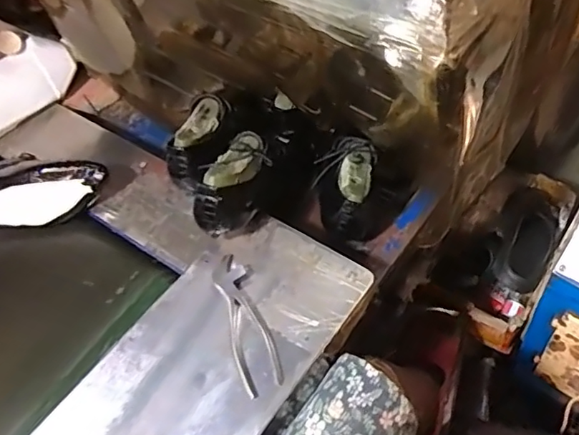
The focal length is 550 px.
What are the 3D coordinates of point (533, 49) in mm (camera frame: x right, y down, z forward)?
(340, -235, 720)

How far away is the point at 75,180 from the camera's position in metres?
0.829

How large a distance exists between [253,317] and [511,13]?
46.9cm

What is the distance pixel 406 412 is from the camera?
57.8cm

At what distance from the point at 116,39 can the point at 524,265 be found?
0.854 metres

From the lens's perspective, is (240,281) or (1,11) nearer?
(240,281)

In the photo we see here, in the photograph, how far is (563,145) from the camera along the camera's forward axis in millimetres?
1273

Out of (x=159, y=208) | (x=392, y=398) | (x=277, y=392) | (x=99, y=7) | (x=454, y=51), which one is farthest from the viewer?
(x=99, y=7)

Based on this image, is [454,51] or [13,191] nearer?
[454,51]

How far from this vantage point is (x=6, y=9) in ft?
3.578

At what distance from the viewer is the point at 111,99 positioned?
1094 mm

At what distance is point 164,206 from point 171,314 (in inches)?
7.61

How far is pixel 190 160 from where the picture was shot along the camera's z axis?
0.813m

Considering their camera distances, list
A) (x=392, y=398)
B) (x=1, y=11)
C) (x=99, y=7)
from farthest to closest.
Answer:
(x=1, y=11), (x=99, y=7), (x=392, y=398)

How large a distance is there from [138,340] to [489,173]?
55.3cm

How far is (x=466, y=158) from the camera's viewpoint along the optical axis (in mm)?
714

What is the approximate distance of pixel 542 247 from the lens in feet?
3.328

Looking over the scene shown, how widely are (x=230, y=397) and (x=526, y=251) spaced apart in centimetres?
65.2

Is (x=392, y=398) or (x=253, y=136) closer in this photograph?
(x=392, y=398)

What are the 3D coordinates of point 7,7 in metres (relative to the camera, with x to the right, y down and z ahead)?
(-0.505, -0.383, 1.087)

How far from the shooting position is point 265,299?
71.5cm

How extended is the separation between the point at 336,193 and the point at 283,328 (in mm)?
202

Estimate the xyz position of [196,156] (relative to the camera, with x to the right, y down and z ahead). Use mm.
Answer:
(-129, -88, 817)
